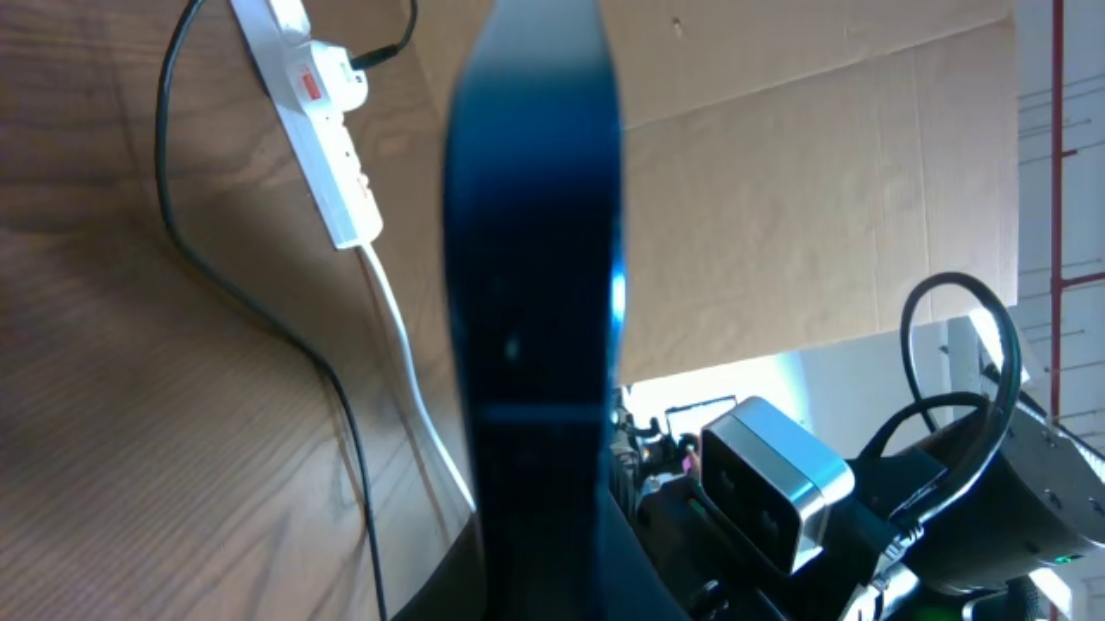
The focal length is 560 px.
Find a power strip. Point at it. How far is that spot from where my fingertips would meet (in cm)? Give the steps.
Where the fingertips would meet: at (551, 509), depth ≈ 9.5 cm
Power strip: at (316, 87), depth ≈ 39.4 cm
Ahead = object depth - fingertip depth = 39.4 - 9.5 = 29.9 cm
Right of the fingertips ≈ -16.9 cm
Down from the fingertips ≈ -19.2 cm
Distance = √(ahead² + right² + down²) = √(29.9² + (-16.9)² + (-19.2)²) = 39.3 cm
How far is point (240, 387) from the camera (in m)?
0.32
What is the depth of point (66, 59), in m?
0.26
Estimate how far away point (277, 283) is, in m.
0.38
